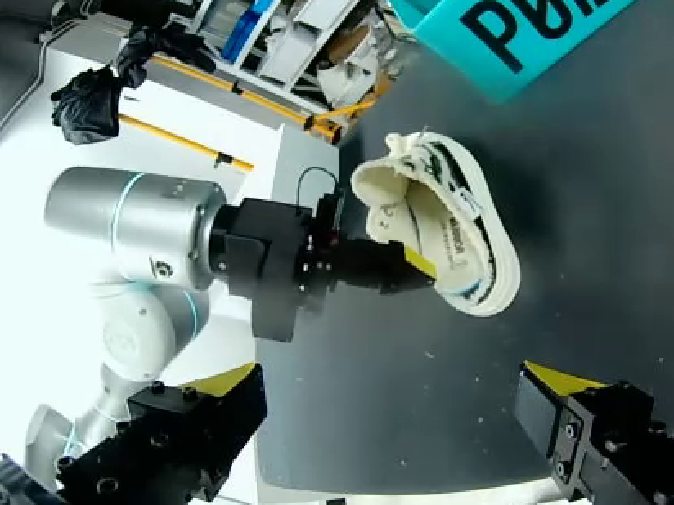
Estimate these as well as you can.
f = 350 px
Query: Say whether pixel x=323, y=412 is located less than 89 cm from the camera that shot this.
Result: Yep.
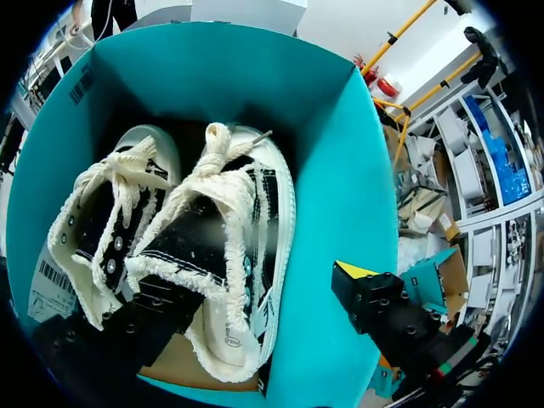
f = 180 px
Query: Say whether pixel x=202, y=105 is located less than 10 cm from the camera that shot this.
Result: Nope.
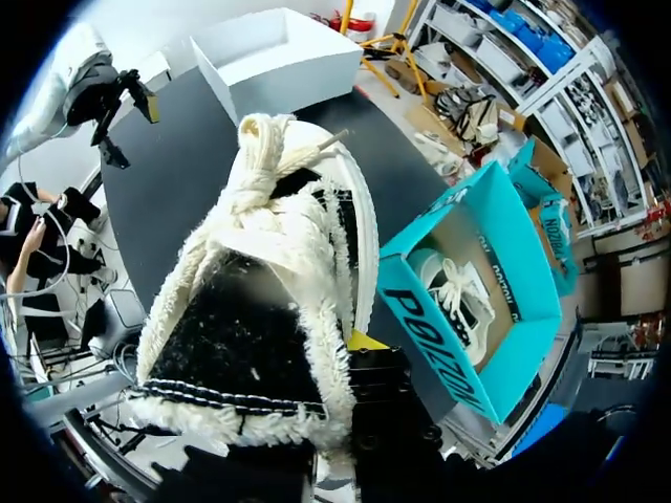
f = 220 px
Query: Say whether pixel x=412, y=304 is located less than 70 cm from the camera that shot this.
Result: Yep.
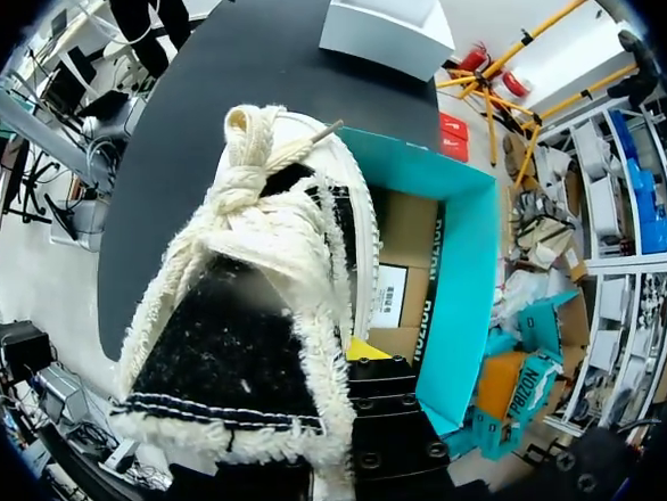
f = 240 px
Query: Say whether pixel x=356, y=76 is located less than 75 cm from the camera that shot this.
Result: Yep.
